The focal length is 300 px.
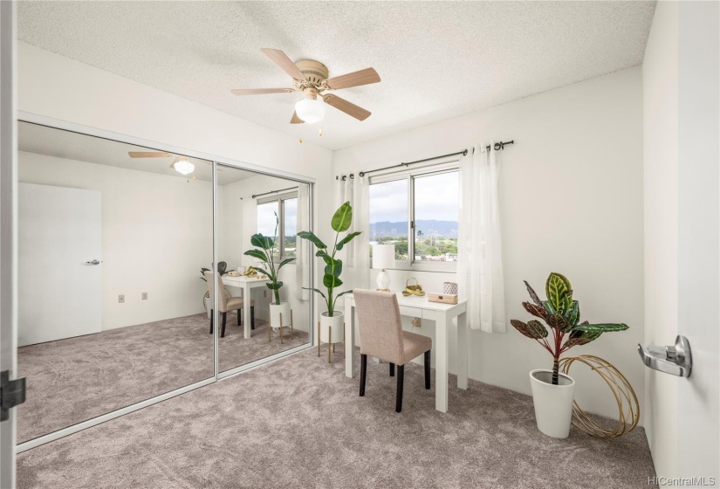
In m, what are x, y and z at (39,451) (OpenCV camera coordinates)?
(-1.96, 1.27, 1.85)

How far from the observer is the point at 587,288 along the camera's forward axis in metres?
2.32

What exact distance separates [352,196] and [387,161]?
0.63 meters

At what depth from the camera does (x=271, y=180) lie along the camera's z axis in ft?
11.2

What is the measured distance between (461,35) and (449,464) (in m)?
2.55

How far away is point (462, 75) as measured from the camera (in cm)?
227

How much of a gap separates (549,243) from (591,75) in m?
1.28

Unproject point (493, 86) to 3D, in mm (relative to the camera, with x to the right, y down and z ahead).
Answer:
(1073, -1266, 2432)

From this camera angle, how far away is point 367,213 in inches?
143

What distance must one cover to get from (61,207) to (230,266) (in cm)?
129

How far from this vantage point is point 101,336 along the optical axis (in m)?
2.38

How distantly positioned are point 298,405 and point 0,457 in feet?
6.79

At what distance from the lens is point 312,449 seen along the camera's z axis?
1.87 meters

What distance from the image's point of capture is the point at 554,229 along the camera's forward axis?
8.07ft

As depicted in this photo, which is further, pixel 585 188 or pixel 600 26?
pixel 585 188

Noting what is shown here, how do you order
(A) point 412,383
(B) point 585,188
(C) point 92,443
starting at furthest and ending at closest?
(A) point 412,383 → (B) point 585,188 → (C) point 92,443

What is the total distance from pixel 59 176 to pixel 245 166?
1.40 metres

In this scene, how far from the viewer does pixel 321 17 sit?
169cm

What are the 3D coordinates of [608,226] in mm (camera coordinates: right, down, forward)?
(1837, -132, 2234)

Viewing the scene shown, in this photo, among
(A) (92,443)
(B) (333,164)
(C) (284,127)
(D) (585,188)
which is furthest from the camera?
(B) (333,164)

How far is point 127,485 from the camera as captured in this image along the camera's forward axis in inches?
63.2

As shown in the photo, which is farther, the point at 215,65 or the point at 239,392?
the point at 239,392
